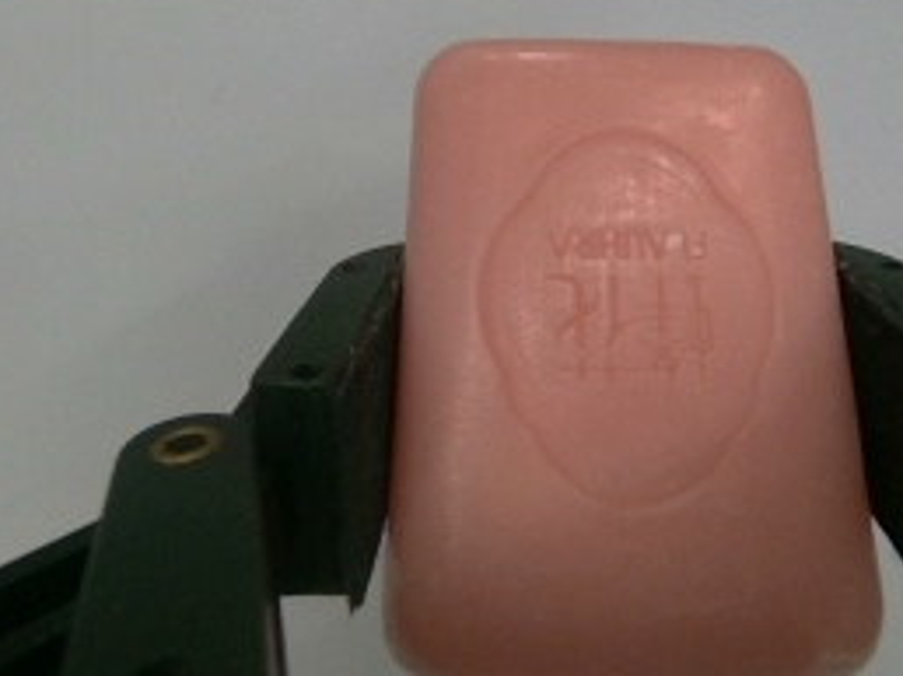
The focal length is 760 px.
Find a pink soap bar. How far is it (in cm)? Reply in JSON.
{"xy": [631, 527], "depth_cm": 7.5}
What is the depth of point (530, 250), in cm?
8.3
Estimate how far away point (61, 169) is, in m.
0.192
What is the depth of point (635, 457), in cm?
7.7
